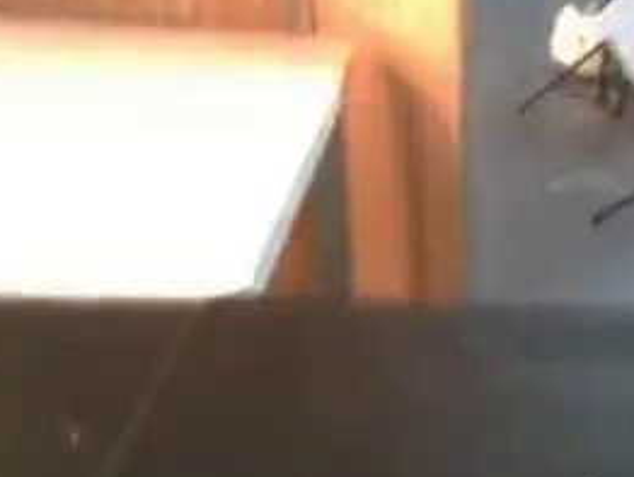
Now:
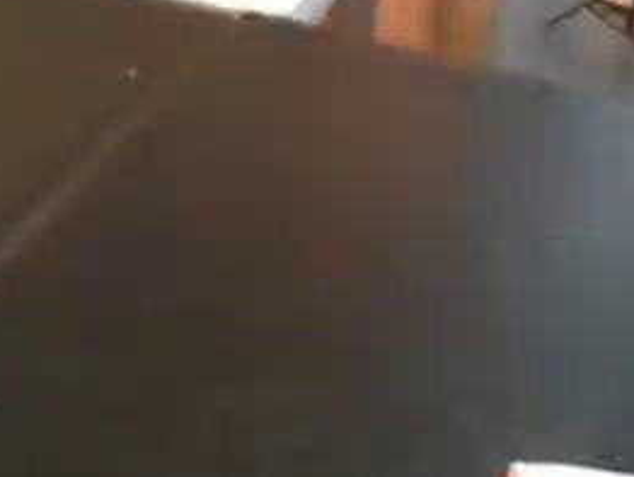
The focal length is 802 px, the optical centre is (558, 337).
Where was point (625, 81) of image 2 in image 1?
[607, 151]
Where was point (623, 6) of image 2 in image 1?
[591, 77]
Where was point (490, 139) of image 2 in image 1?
[488, 418]
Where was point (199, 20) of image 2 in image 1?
[149, 325]
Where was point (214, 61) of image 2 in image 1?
[168, 384]
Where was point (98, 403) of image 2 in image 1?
out of view
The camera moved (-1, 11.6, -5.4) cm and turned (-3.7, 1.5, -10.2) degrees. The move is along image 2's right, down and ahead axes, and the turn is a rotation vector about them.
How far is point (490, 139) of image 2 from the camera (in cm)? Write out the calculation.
Match in image 1: (488, 418)
Lens distortion: small
Without the rotation = (488, 418) rotated by (3.7, -1.5, 10.2) degrees = (459, 351)
Shift in y = 351 - 139 = 212 px
Pixels from centre = 351 - 337 = 14 px
Depth = (focal length * move down - pixels from centre * move ahead) / shift = (802 * 11.6 - 14 * (-5.4)) / 212 = (9303.2 - (-75.6)) / 212 = 9378.8 / 212 = 44.2 cm
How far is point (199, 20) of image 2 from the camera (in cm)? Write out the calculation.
Match in image 1: (149, 325)
Lens distortion: small
Without the rotation = (149, 325) rotated by (3.7, -1.5, 10.2) degrees = (133, 197)
Shift in y = 197 - 20 = 177 px
Pixels from centre = 197 - 337 = -140 px
Depth = (focal length * move down - pixels from centre * move ahead) / shift = (802 * 11.6 - (-140) * (-5.4)) / 177 = (9303.2 - 756) / 177 = 8547.2 / 177 = 48.3 cm
